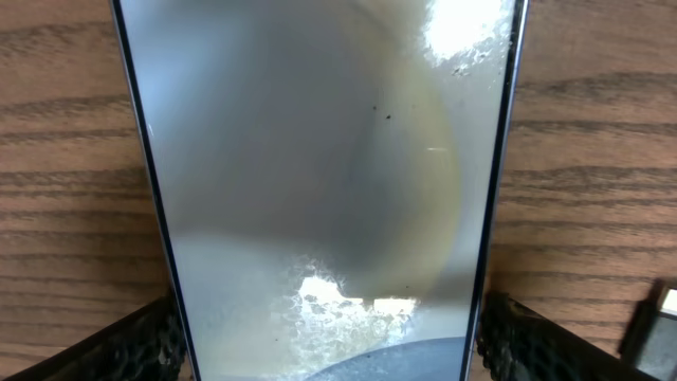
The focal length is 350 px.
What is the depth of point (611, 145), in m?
0.079
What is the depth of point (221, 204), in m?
0.078
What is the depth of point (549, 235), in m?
0.087
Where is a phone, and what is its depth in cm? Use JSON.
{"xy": [323, 105], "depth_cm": 7.0}
